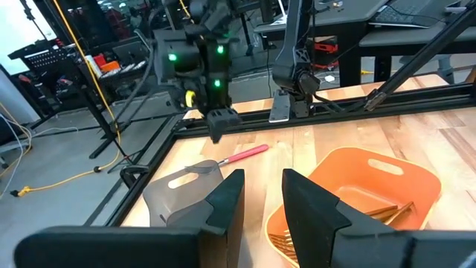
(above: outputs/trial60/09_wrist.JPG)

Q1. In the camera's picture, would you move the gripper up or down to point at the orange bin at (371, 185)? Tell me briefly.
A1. Should be down.

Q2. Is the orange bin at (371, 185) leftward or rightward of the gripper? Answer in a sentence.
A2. I'm going with right.

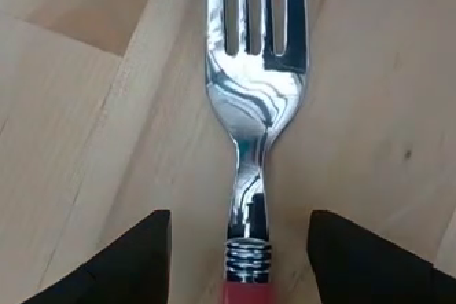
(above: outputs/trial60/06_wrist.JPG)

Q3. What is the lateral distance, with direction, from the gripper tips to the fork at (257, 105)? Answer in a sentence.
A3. I'd say 0.3 centimetres to the right.

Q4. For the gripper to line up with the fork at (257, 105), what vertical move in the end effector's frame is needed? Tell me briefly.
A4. Target offset 3.1 centimetres up.

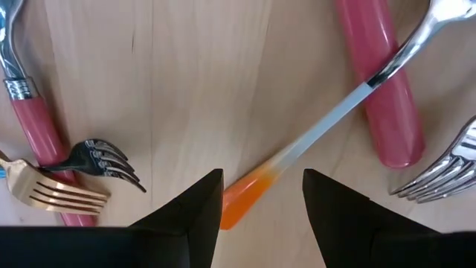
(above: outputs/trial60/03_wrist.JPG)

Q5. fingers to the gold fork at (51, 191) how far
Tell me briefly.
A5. Something like 11.6 centimetres.

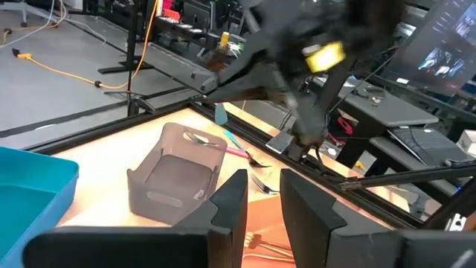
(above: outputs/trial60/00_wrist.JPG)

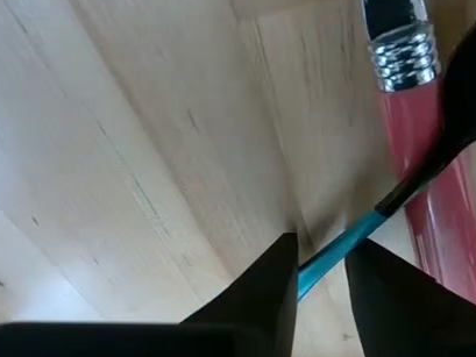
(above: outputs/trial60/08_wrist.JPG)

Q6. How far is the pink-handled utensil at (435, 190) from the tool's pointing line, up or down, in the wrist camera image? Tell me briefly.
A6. Approximately 2.3 centimetres up.

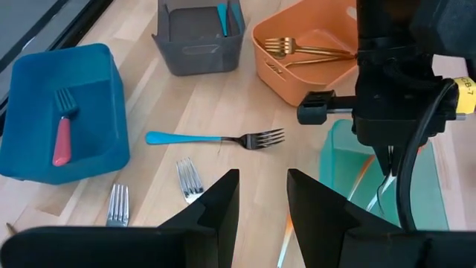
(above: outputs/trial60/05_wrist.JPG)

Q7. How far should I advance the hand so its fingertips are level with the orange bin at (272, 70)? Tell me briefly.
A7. The orange bin at (272, 70): 27.4 centimetres.

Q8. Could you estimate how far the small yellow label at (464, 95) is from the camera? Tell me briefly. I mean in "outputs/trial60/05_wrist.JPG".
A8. Estimated at 18.4 centimetres.

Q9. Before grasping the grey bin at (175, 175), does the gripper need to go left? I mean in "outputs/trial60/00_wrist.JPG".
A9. yes

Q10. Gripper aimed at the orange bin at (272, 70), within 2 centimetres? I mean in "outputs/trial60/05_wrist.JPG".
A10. no

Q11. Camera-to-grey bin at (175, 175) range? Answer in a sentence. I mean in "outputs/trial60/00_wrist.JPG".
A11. The grey bin at (175, 175) sits about 49.5 centimetres away.

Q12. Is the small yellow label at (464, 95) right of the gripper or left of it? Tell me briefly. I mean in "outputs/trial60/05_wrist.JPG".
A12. My answer: right.

